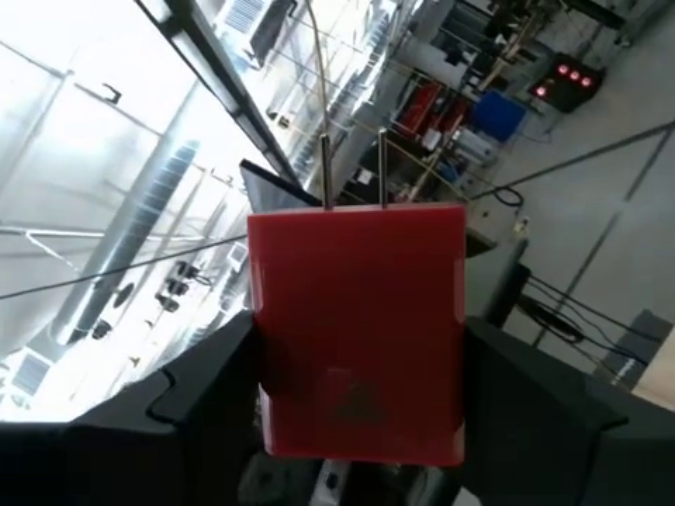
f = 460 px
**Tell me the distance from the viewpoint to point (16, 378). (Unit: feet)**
11.2 ft.

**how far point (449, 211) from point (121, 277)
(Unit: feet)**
12.9 ft.

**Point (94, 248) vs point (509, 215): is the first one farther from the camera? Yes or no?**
No.

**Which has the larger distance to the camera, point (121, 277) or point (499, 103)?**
Point (499, 103).

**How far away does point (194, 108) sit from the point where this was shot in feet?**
11.5 ft.

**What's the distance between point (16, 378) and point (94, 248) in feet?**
3.9 ft.

